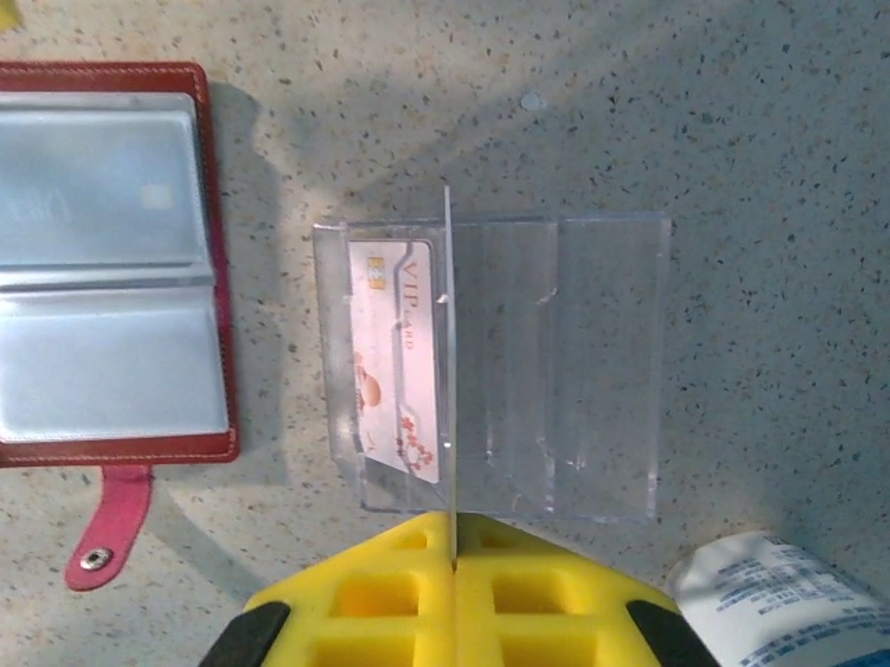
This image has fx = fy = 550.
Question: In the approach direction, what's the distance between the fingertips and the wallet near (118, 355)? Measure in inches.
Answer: About 4.8in.

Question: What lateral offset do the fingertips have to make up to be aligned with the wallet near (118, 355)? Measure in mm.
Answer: Roughly 133mm to the left.

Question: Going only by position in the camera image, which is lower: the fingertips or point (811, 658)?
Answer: In the camera image, point (811, 658) appears lower than the fingertips.

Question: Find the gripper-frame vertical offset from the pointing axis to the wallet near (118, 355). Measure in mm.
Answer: It's 29mm down.

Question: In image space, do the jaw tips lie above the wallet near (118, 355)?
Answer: No.

